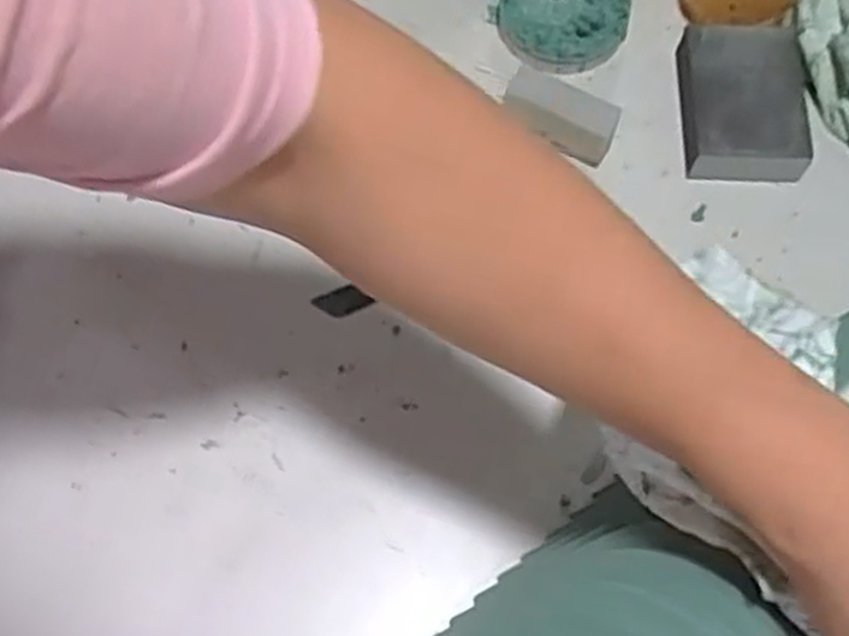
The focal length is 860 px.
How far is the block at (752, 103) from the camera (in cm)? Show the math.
Edges: (744, 26), (744, 182)
Real size ≈ 9.6 cm
Apparent size = 182 − 26 = 156 px
Distance from the camera = focal length × real size ÷ apparent size = 860 × 9.6 ÷ 156 = 52.9 cm
